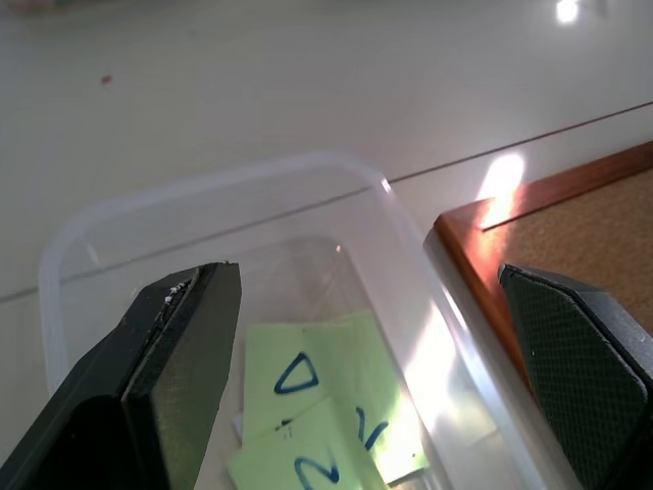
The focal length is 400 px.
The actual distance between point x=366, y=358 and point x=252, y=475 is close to 3 in.
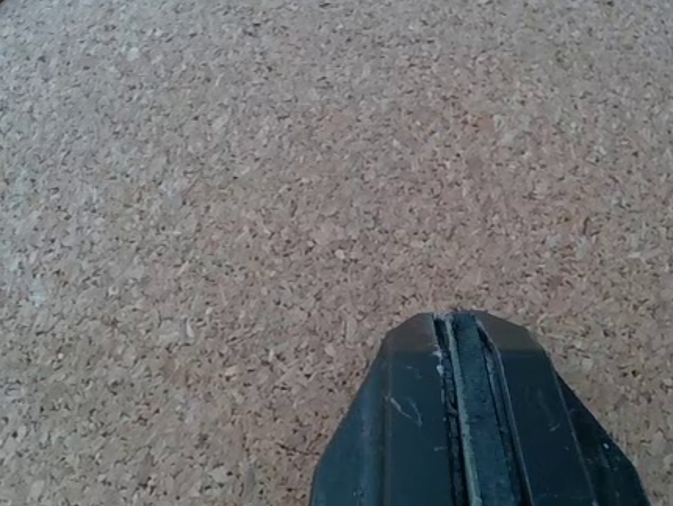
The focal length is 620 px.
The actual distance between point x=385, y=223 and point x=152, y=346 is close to 2 in.
